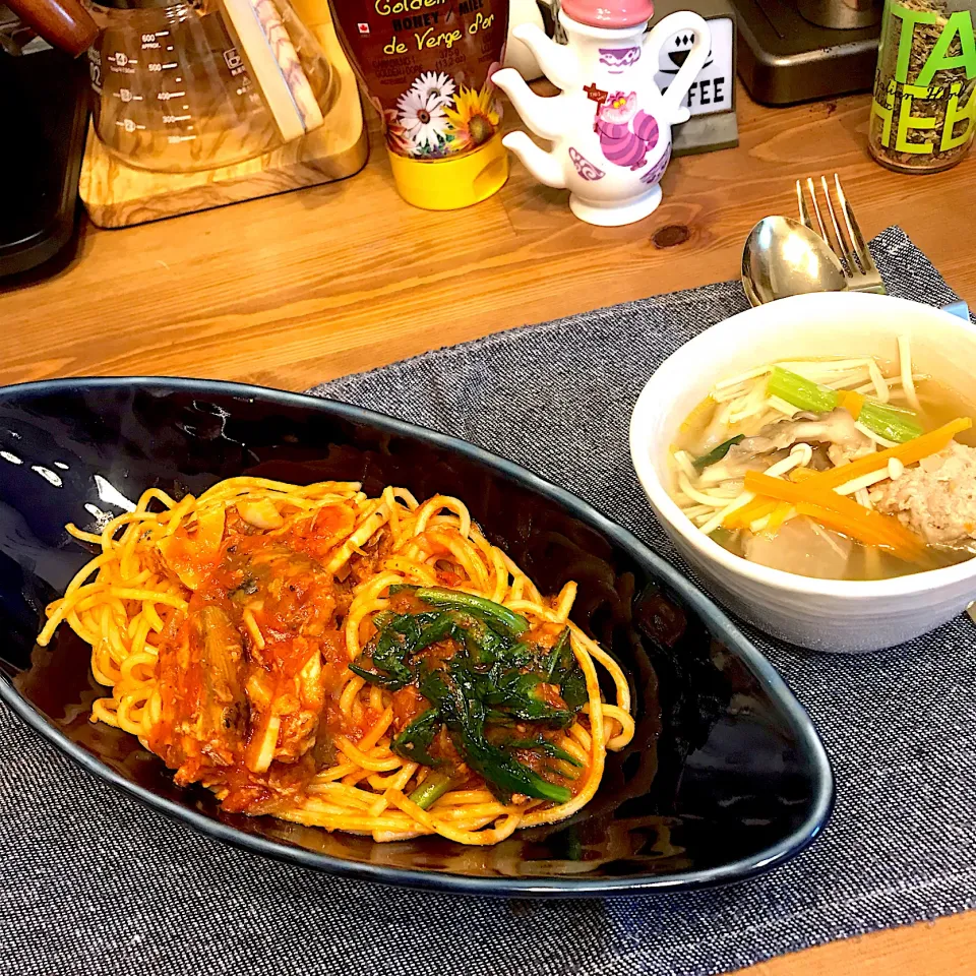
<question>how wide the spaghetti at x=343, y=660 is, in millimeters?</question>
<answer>The true width of the spaghetti at x=343, y=660 is 120 mm.</answer>
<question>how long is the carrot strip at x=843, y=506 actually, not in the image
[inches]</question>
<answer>The length of the carrot strip at x=843, y=506 is about 2.6 in.</answer>
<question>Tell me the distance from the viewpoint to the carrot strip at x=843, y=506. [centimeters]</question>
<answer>Seen from the camera, the carrot strip at x=843, y=506 lies at a depth of 52.7 cm.</answer>
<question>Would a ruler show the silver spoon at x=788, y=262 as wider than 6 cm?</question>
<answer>No</answer>
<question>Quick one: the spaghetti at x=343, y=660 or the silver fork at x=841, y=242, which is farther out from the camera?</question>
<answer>When the silver fork at x=841, y=242 and the spaghetti at x=343, y=660 are compared by camera distance, the farther is the silver fork.</answer>
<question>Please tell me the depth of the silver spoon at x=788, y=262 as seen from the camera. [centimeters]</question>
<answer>The range from the camera to the silver spoon at x=788, y=262 is 65.0 cm.</answer>
